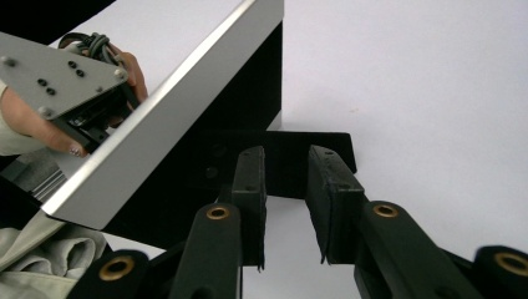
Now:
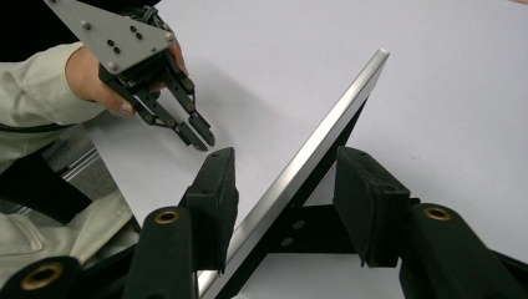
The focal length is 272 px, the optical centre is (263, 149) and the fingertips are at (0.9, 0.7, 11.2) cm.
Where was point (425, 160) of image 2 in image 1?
[363, 111]
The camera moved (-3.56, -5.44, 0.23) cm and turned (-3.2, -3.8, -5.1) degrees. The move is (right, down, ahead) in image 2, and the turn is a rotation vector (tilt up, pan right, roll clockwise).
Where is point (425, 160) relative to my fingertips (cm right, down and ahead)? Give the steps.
Same point in image 1: (363, 111)
Lens distortion: small
Corrected for the turn = (363, 111) rotated by (3.2, 3.8, 5.1) degrees = (389, 104)
Parallax in y = 104 − 160 = -56 px
Pixels from centre = 104 − 149 = -45 px
Depth = (focal length × move down − pixels from centre × move ahead) / parallax = (272 × (-5.44) − (-45) × 0.23) / (-56) = (-1479.68 − (-10.35)) / (-56) = -1469.33 / (-56) = 26.2 cm
Right of the camera = (x − centre x) × depth / focal length = (425 − 263) × 26.2 / 272 = 15.6 cm
Down from the camera = (y − centre y) × depth / focal length = (160 − 149) × 26.2 / 272 = 1.1 cm
From the fingertips = (right, down, depth) − fingertips = (15.6, 1.1, 26.2) − (0.9, 0.7, 11.2) = (14.7, 0.4, 15.0) cm
Between the fingers? no
